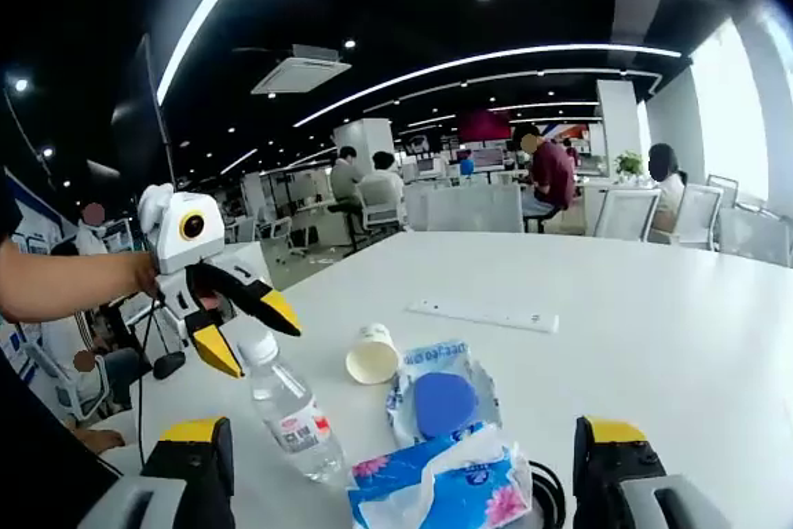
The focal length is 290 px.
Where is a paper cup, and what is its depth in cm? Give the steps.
Pixel: (373, 358)
Endpoints: (354, 344), (398, 367)
Apparent size = sqrt((398 - 354)**2 + (367 - 344)**2) = 50 px
Physical size ~ 7.0 cm
Distance = focal length * physical size / apparent size = 290 * 7.0 / 50 = 40.6 cm
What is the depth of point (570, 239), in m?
0.868
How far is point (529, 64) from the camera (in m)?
3.223
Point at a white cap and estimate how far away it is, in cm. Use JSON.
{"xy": [259, 349], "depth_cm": 20.6}
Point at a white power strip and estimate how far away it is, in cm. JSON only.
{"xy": [461, 310], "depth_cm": 56.1}
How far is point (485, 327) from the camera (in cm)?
49.3
